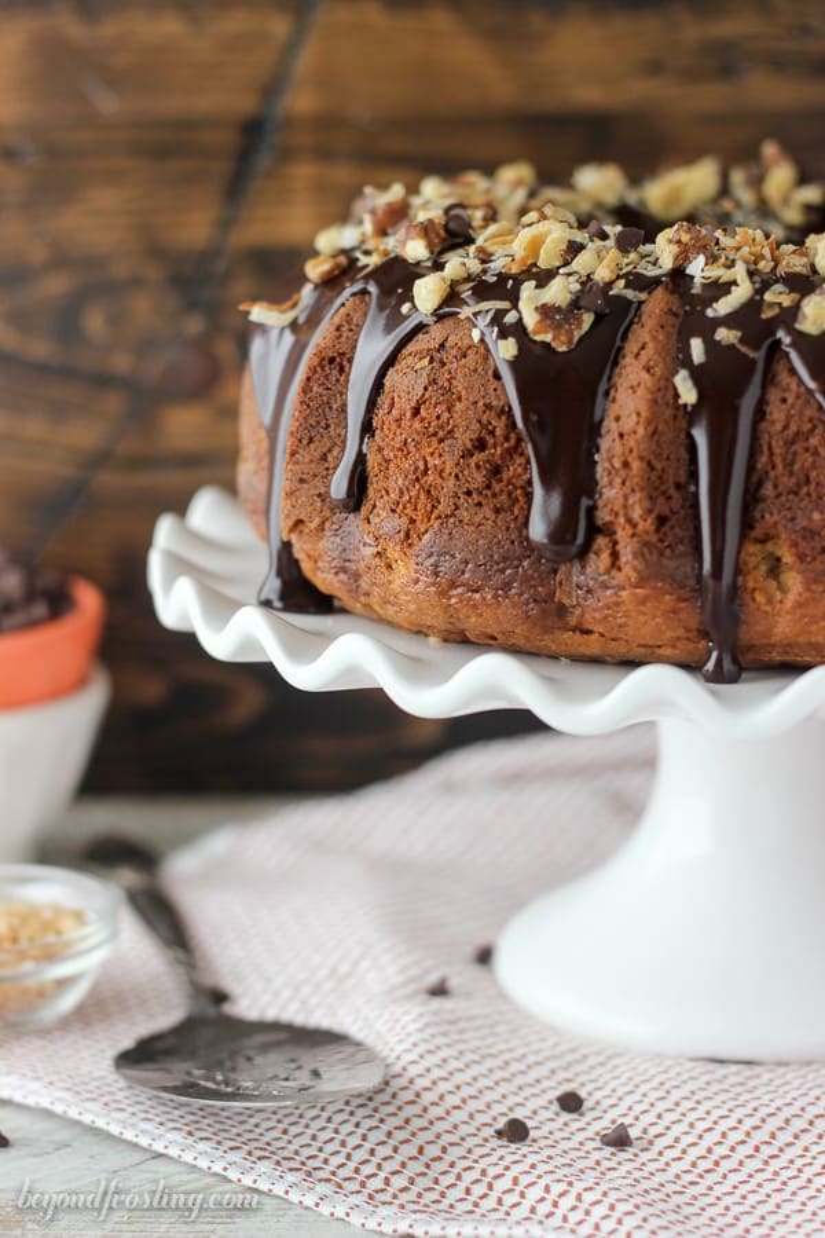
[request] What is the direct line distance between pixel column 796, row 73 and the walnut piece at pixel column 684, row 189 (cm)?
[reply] about 11.6cm
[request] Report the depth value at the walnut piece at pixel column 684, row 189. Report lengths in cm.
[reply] about 64.2cm
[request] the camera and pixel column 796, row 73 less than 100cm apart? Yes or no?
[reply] yes
